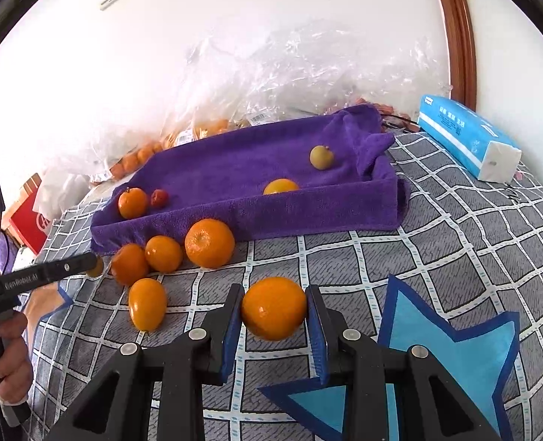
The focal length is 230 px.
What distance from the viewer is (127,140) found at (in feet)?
1.38

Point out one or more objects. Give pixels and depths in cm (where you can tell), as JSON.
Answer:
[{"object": "small orange", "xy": [280, 187], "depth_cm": 19.4}, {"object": "red box", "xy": [27, 217]}, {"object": "tray", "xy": [307, 213], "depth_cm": 17.8}, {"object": "small yellow-green fruit", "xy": [321, 157], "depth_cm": 24.7}, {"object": "orange mandarin", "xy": [273, 309], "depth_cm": 9.3}, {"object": "largest", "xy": [209, 243], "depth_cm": 16.9}]

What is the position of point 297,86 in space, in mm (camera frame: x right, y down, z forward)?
(41, -217, 326)

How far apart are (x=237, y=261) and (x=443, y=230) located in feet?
0.56

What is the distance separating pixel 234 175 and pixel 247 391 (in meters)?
0.25

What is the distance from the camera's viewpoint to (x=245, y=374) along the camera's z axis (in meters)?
0.11

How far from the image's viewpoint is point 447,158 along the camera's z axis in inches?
8.30

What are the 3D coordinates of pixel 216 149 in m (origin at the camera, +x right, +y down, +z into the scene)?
(-0.088, -0.114, 0.349)

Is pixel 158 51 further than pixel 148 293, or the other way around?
pixel 158 51

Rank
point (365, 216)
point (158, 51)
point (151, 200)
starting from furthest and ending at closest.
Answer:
1. point (158, 51)
2. point (151, 200)
3. point (365, 216)

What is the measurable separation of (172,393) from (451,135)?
348 mm

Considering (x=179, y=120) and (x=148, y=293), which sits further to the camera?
(x=179, y=120)

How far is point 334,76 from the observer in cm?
29.7

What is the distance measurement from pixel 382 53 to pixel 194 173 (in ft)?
1.54

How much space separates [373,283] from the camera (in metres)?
0.14

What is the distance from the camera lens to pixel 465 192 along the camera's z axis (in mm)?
167

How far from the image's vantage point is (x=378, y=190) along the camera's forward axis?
16.3 cm

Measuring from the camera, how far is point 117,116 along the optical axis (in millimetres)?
481
